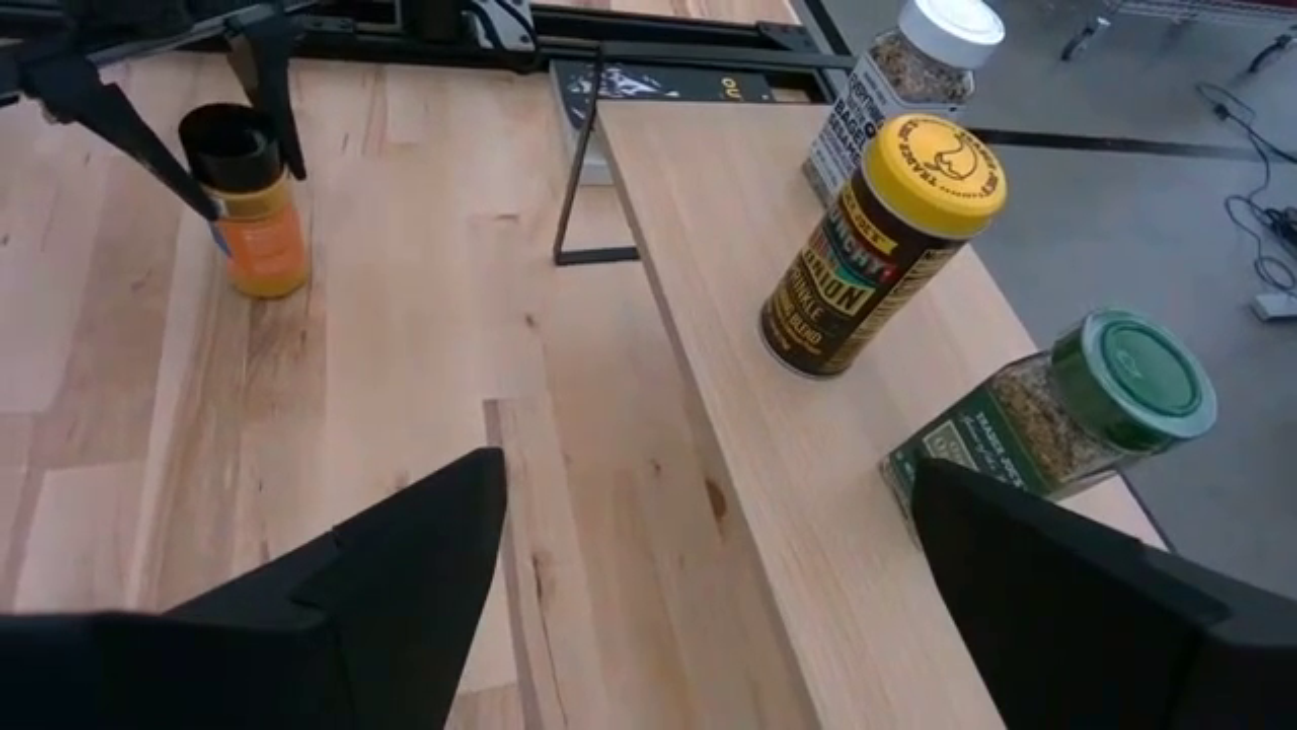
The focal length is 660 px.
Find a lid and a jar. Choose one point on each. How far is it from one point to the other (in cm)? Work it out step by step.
Lid: at (935, 173), depth ≈ 21.5 cm
Jar: at (1101, 402), depth ≈ 18.8 cm
Gap across the image ≈ 8.3 cm
Depth gap = 21.5 - 18.8 = 2.7 cm
Distance = sqrt(gap across the image^2 + depth gap^2) = sqrt(8.3^2 + 2.7^2) = 8.7 cm
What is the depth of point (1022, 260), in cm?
182.5
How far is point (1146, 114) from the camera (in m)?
2.473
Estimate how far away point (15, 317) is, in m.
0.373
